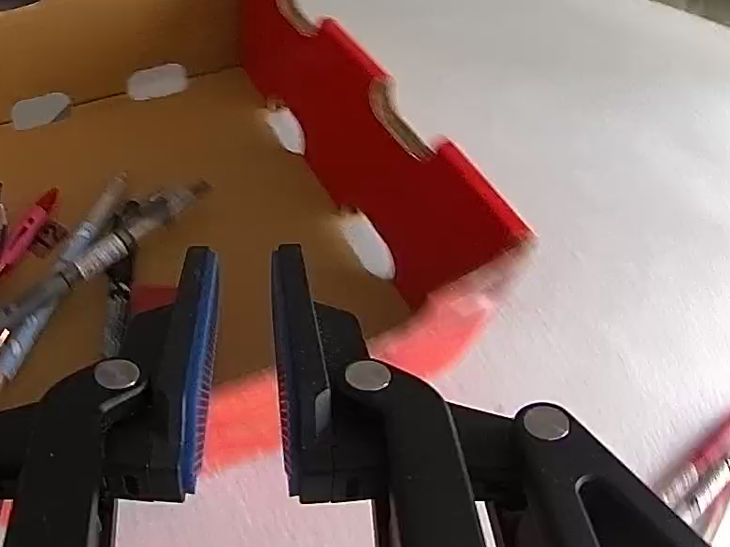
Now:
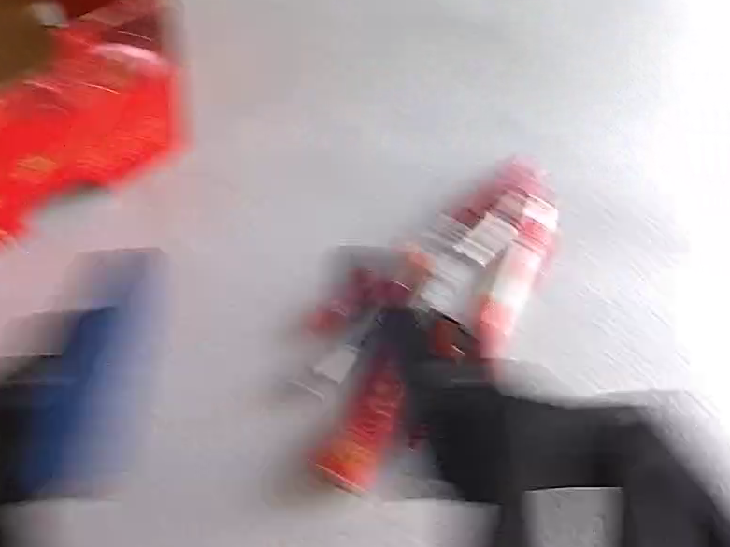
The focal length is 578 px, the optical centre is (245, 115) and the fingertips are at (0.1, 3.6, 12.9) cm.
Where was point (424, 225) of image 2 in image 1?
[671, 475]
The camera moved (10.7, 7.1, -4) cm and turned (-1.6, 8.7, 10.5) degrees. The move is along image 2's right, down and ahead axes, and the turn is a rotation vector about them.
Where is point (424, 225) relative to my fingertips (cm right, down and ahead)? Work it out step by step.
Match in image 1: (671, 475)
Lens distortion: too large to triangulate
Estimated depth ≈ 24.8 cm
Right of the camera ≈ 8.1 cm
Down from the camera ≈ 5.0 cm
Offset = (right, down, depth) − fingertips = (8.1, 5.0, 24.8) − (0.1, 3.6, 12.9) = (8.0, 1.4, 11.9) cm
Between the fingers? no
